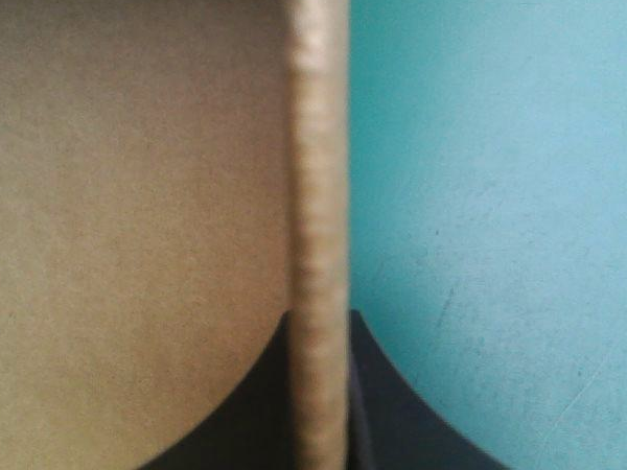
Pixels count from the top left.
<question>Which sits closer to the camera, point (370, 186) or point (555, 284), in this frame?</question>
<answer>Point (555, 284)</answer>
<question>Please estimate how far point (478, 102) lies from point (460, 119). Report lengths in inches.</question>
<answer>0.7 in</answer>
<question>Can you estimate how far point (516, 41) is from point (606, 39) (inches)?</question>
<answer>2.2 in</answer>
